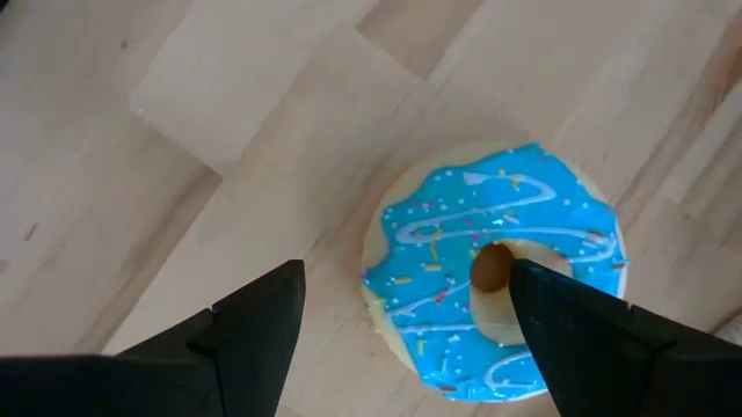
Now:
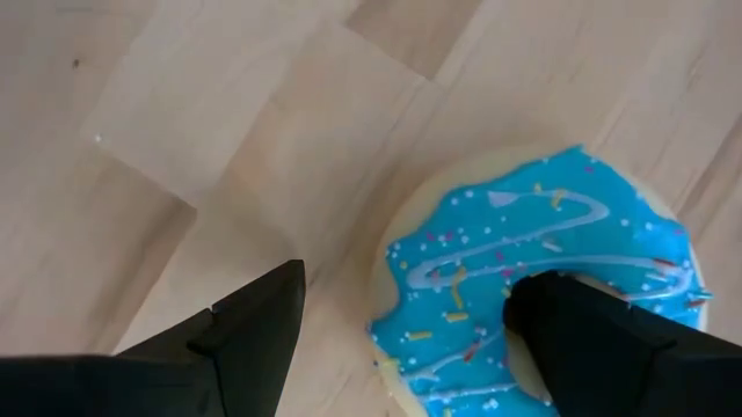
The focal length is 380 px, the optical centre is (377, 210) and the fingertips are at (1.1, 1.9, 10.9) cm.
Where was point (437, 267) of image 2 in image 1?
[419, 227]
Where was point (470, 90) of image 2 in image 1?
[456, 91]
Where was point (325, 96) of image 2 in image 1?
[335, 89]
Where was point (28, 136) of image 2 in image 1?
[80, 104]
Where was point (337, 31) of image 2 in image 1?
[349, 35]
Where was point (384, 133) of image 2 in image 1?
[383, 123]
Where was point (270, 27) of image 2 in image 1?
[292, 27]
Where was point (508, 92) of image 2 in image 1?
[487, 94]
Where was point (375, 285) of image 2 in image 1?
[370, 241]
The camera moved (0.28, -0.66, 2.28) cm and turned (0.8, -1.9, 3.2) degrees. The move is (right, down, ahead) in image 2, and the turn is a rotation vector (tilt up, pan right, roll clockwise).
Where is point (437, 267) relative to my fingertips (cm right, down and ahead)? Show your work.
In image 1: (419, 227)
Lens distortion: small
With the camera's turn undone = (419, 227) rotated by (-0.8, 1.9, -3.2) degrees = (433, 230)
Shift in y = 230 − 267 = -37 px
Pixels from centre = 230 − 210 = 20 px
Depth = (focal length × move down − pixels from centre × move ahead) ÷ shift = (380 × (-0.66) − 20 × 2.28) ÷ (-37) = (-250.8 − 45.6) ÷ (-37) = -296.4 ÷ (-37) = 8.0 cm
Right of the camera = (x − centre x) × depth ÷ focal length = (437 − 377) × 8.0 ÷ 380 = 1.3 cm
Down from the camera = (y − centre y) × depth ÷ focal length = (267 − 210) × 8.0 ÷ 380 = 1.2 cm
Offset = (right, down, depth) − fingertips = (1.3, 1.2, 8.0) − (1.1, 1.9, 10.9) = (0.2, -0.7, -2.9) cm
Between the fingers? maybe
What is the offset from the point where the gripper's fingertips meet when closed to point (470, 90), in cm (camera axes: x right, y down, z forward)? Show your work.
In image 1: (456, 91)
Lens distortion: small
With the camera's turn undone = (456, 91) rotated by (-0.8, 1.9, -3.2) degrees = (462, 91)
Shift in x = 462 − 470 = -8 px, too small to triangulate
Depth ≈ 11.1 cm
Right of the camera = (x − centre x) × depth ÷ focal length = (470 − 377) × 11.1 ÷ 380 = 2.7 cm
Down from the camera = (y − centre y) × depth ÷ focal length = (90 − 210) × 11.1 ÷ 380 = -3.5 cm
Offset = (right, down, depth) − fingertips = (2.7, -3.5, 11.1) − (1.1, 1.9, 10.9) = (1.6, -5.4, 0.2) cm
Between the fingers? no
